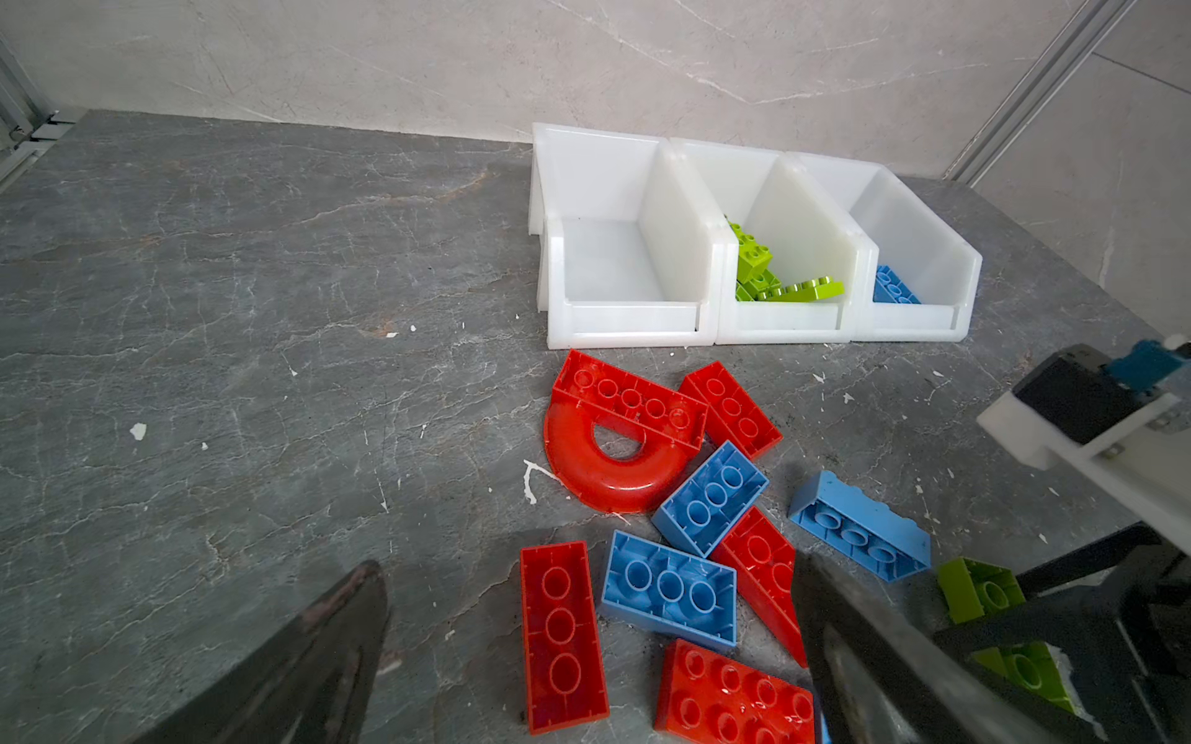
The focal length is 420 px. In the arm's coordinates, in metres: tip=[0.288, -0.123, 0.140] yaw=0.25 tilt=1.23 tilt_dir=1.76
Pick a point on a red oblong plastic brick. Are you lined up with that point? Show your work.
Red oblong plastic brick: at (560, 637)
Where the gripper would land if it went straight down: (548, 676)
Error right in the picture ≈ 0.006 m
Error up in the picture ≈ 0.014 m
Picture right, in the arm's axes = (cos(yaw), sin(yaw)) = (cos(0.25), sin(0.25)) = (0.969, 0.247)
Picture up, in the arm's axes = (-sin(yaw), cos(yaw)) = (-0.247, 0.969)
Move = error right · picture right + error up · picture up = 0.006 · (0.969, 0.247) + 0.014 · (-0.247, 0.969) = (0.002, 0.015) m
Target = tip + move = (0.288, -0.123) + (0.002, 0.015) = (0.290, -0.108) m
Length of the move = √(0.002² + 0.015²) = 0.015 m
Lined up (within 0.02 m)? 0.015 < 0.02, so yes
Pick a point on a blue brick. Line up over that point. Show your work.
Blue brick: at (672, 593)
Where the gripper would land if it went straight down: (548, 676)
Error right in the picture ≈ 0.059 m
Error up in the picture ≈ 0.031 m
Picture right, in the arm's axes = (cos(yaw), sin(yaw)) = (cos(0.25), sin(0.25)) = (0.969, 0.247)
Picture up, in the arm's axes = (-sin(yaw), cos(yaw)) = (-0.247, 0.969)
Move = error right · picture right + error up · picture up = 0.059 · (0.969, 0.247) + 0.031 · (-0.247, 0.969) = (0.050, 0.045) m
Target = tip + move = (0.288, -0.123) + (0.050, 0.045) = (0.338, -0.078) m
Length of the move = √(0.050² + 0.045²) = 0.067 m
Lined up to begin with (within 0.02 m)? 0.067 ≥ 0.02, so no
